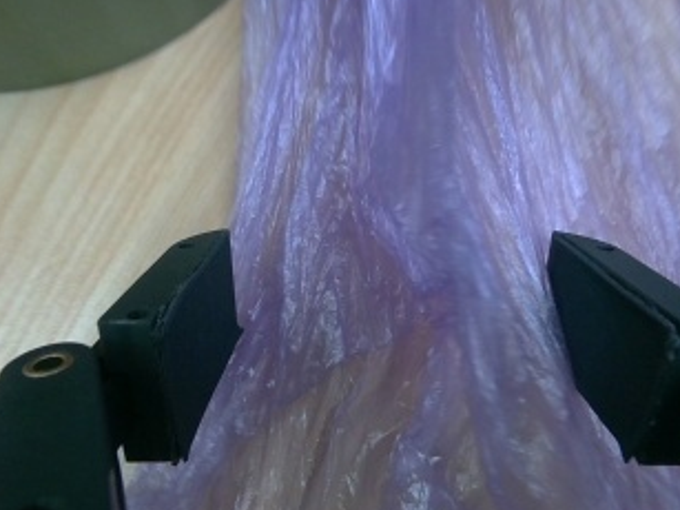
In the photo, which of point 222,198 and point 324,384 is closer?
point 324,384

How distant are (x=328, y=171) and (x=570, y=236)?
0.06 meters

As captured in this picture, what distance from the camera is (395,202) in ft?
0.37

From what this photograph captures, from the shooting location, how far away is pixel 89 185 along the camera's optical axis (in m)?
0.13

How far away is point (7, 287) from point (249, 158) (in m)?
0.07

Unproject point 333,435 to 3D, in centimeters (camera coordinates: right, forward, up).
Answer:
(-0.1, 10.1, -3.8)

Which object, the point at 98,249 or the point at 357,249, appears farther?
the point at 98,249

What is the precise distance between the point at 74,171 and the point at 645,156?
0.525ft

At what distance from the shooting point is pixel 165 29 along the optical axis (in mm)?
147

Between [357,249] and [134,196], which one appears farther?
[134,196]

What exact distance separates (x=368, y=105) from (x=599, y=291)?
0.07 metres

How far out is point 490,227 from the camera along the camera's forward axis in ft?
0.35

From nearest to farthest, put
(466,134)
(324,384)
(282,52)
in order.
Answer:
(324,384) → (466,134) → (282,52)

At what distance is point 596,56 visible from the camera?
0.14 metres

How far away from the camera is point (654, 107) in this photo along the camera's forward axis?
0.453 feet

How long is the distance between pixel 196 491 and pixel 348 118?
96mm

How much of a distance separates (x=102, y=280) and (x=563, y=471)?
0.11 meters

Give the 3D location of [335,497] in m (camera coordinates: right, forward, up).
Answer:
(-0.001, 0.104, -0.053)

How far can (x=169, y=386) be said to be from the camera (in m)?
0.07

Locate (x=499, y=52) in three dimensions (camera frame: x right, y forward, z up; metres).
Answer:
(0.046, 0.138, 0.059)

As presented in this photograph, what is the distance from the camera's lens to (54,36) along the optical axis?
13.1 cm

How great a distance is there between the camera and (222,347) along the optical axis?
0.09 m

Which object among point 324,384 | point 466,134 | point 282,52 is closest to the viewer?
point 324,384
